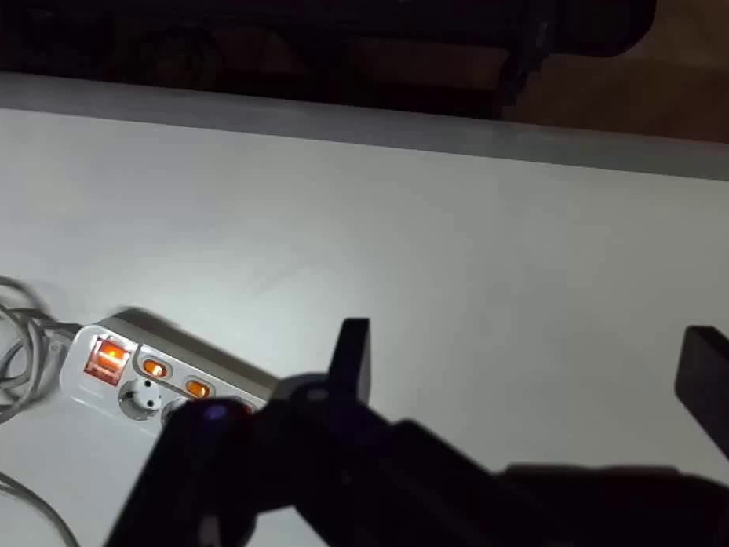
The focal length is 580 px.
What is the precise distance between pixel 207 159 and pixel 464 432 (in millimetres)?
351

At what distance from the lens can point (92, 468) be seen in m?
0.588

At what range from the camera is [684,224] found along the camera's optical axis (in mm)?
504

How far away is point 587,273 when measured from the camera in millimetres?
517

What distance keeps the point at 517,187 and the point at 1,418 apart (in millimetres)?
518

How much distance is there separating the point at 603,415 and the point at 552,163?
24.2 centimetres

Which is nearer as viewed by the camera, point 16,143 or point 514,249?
point 514,249

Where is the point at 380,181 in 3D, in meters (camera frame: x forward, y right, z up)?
(0.531, 0.015, 0.084)

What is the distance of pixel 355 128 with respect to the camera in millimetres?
533

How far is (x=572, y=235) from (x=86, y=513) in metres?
0.542

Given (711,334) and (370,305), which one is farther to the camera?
(370,305)

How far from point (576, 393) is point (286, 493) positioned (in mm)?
468

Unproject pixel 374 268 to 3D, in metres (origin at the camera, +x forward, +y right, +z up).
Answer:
(0.538, 0.010, 0.004)

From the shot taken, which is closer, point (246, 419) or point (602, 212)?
point (246, 419)

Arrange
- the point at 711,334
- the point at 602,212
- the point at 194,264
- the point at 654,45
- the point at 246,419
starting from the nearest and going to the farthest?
1. the point at 246,419
2. the point at 711,334
3. the point at 602,212
4. the point at 194,264
5. the point at 654,45

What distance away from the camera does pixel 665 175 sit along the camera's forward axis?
19.79 inches

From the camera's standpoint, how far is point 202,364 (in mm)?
540

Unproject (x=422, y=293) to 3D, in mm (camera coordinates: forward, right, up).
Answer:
(535, 55, -18)

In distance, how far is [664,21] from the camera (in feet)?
4.341

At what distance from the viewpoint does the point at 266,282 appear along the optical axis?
55.0 centimetres

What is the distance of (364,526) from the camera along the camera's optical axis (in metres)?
0.098

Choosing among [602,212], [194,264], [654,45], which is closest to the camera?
[602,212]

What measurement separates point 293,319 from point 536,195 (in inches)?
9.99
